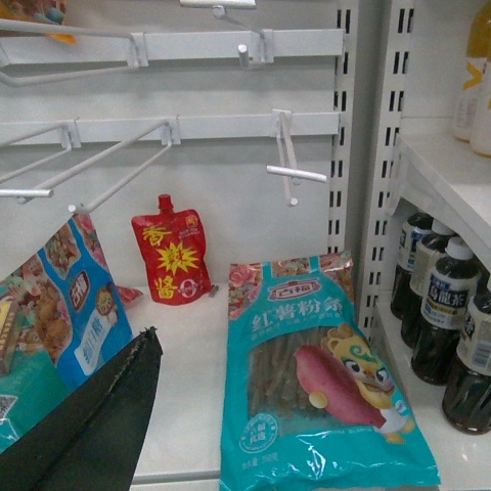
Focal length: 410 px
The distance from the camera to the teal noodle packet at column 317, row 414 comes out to 40.8 cm.
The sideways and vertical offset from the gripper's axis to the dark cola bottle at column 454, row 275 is 18.7 cm to the right and 19.6 cm down.
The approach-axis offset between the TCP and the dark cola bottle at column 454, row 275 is 32.7 cm.
